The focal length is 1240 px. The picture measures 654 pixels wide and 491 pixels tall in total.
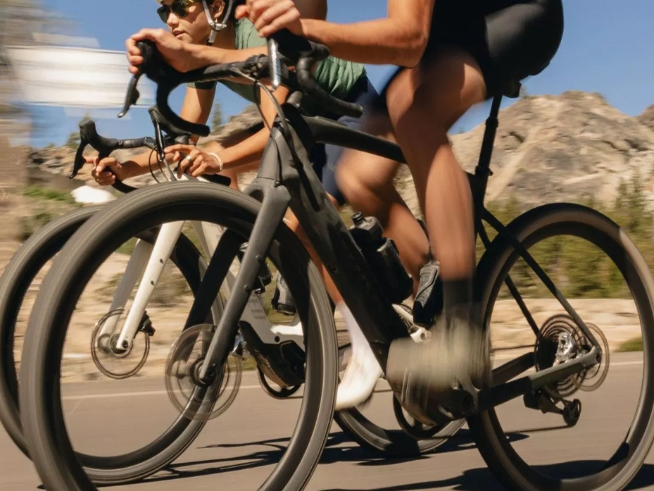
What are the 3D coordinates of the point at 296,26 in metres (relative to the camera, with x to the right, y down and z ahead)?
(-0.07, -0.48, 2.71)

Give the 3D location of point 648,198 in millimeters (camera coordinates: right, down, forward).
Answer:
(13743, -2055, 54273)

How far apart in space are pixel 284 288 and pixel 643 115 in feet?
240

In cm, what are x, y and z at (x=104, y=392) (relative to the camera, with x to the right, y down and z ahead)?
(-51, 33, 281)

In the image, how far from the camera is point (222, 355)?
2.79 meters

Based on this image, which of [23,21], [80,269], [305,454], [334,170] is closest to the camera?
[80,269]

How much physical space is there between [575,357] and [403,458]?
774 millimetres

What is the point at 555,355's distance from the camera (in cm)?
365

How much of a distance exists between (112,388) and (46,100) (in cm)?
571

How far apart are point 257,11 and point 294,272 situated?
637mm

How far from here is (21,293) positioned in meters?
3.54

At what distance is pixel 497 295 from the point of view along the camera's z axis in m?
3.46

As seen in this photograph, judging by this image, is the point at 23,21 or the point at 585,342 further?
the point at 23,21

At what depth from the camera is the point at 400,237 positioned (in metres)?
3.51

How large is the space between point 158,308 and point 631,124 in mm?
67812

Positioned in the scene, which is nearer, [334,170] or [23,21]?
[334,170]

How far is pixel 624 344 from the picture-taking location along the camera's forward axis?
3.58 m

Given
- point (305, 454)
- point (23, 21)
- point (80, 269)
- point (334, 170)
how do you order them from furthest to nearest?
point (23, 21), point (334, 170), point (305, 454), point (80, 269)

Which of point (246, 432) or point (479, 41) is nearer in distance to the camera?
point (479, 41)

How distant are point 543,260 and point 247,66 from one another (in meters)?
1.26

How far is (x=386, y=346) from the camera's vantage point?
10.4 feet

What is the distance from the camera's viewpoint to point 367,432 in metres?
4.12

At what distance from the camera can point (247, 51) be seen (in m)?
2.91
